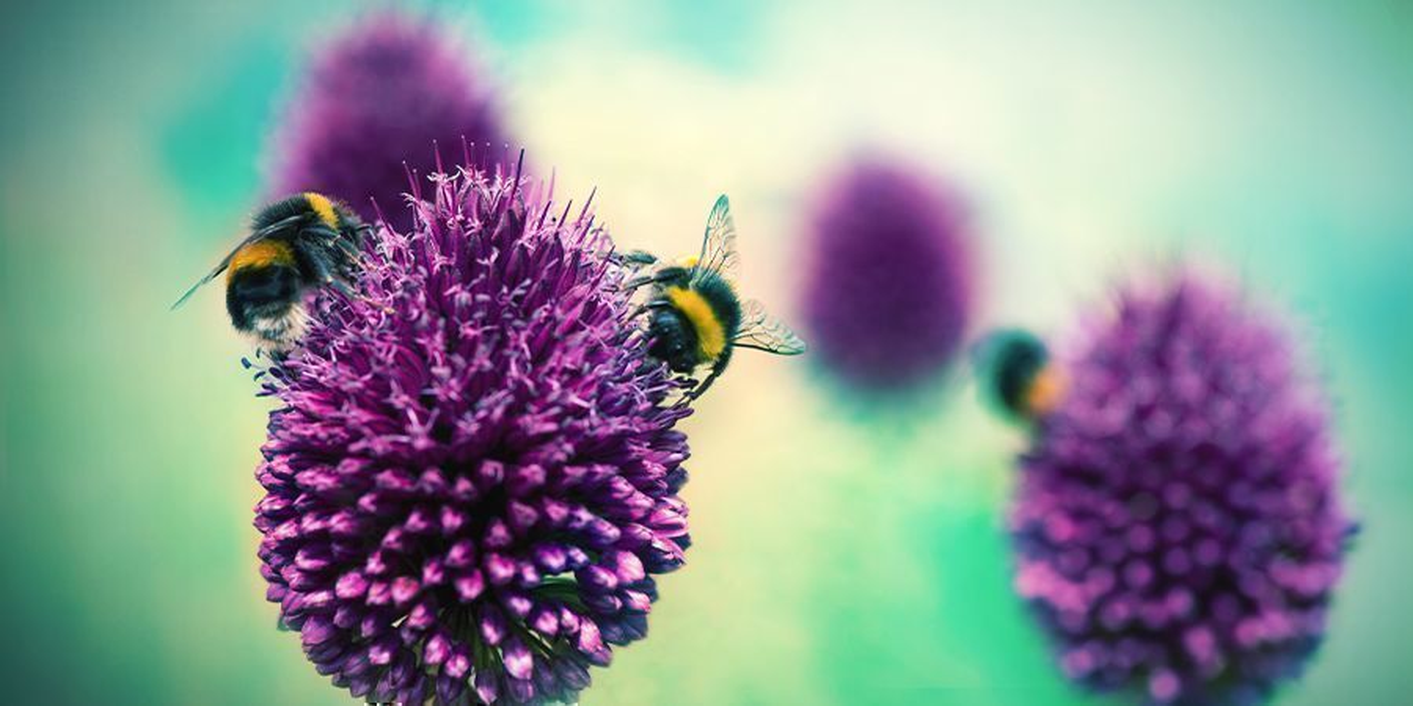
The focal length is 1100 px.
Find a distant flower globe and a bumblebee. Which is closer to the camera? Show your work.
Distant flower globe: at (380, 113), depth ≈ 13.7 cm
Bumblebee: at (705, 306), depth ≈ 8.6 cm
Comparison: 8.6 < 13.7
Answer: bumblebee
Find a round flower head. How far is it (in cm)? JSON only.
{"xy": [886, 278], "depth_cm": 16.6}
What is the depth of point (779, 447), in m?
0.16
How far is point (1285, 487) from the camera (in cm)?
11.1
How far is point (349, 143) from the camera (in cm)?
13.6
